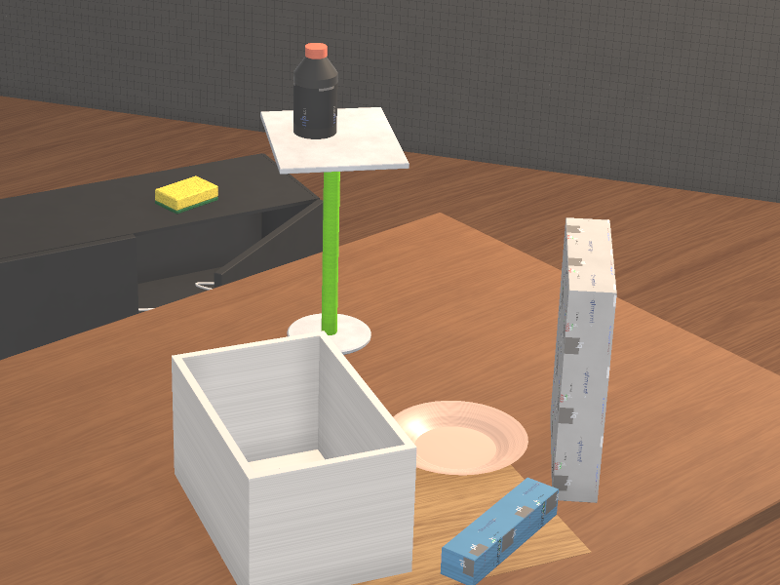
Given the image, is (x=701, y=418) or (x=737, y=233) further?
(x=737, y=233)

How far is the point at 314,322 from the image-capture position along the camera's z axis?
2728mm

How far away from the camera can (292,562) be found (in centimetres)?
211.1

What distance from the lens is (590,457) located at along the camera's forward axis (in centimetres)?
230.1

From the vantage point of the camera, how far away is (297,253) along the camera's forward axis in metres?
3.158

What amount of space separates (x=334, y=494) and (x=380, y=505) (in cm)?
6.2

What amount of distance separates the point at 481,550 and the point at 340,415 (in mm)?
268

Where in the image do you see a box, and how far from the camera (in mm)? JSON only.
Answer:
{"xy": [582, 359], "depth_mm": 2241}

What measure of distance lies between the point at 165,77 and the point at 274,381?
2.990 m

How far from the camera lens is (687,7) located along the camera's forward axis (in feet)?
15.440

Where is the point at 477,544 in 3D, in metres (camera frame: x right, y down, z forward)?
(0.102, 0.294, 2.171)

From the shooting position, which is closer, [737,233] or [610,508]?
[610,508]

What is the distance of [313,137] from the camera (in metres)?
2.555

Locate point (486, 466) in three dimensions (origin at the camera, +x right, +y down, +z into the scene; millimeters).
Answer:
(123, 223, 2382)

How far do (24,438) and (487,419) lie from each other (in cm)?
60.9

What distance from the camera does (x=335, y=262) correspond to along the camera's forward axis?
2.644 metres

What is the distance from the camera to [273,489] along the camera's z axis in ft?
6.751

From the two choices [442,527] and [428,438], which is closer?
[442,527]
